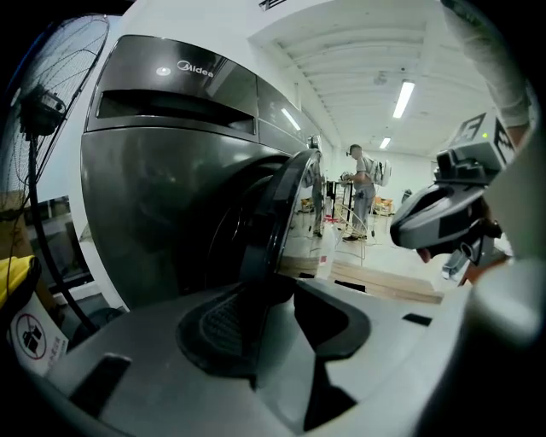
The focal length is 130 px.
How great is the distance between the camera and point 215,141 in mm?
131

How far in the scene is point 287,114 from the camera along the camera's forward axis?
0.23 meters

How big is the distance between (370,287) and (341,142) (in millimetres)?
5911

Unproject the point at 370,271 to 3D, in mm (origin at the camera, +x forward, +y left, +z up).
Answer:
(1157, -1080, -591)

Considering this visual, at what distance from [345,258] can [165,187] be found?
194.0cm

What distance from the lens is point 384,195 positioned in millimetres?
4459

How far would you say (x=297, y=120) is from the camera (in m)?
0.27

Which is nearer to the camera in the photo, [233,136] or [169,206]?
[169,206]

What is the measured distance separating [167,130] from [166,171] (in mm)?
41

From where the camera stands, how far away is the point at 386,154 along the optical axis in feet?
13.22

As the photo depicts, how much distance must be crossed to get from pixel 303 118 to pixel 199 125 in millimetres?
301

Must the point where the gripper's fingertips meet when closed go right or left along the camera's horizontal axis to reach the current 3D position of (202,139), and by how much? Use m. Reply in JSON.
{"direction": "left", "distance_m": 0.085}

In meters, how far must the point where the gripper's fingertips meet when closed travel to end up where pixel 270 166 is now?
0.17

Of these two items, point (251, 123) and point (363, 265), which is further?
point (363, 265)

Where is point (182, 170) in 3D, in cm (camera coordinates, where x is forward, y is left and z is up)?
(11.2, 9.2, 4.9)

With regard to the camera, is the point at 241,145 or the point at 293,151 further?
the point at 293,151

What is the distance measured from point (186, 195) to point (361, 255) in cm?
214.5

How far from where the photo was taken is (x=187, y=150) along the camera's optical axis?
0.11 metres

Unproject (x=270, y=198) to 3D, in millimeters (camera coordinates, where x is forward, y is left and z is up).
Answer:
(103, 1, 16)

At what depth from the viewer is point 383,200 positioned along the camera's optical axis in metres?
4.42

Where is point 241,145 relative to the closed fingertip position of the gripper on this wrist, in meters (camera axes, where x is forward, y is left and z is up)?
(0.050, 0.050, 0.153)

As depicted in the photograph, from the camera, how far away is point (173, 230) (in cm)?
11.5

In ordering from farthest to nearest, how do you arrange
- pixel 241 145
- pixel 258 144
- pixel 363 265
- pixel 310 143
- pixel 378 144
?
pixel 378 144 > pixel 363 265 > pixel 310 143 > pixel 258 144 > pixel 241 145

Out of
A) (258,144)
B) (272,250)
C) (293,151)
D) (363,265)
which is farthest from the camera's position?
(363,265)

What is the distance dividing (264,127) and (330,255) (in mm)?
984

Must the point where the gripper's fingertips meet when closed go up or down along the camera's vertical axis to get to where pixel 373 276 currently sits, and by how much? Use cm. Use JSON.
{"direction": "down", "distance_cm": 54.6}

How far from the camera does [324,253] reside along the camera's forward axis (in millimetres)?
907
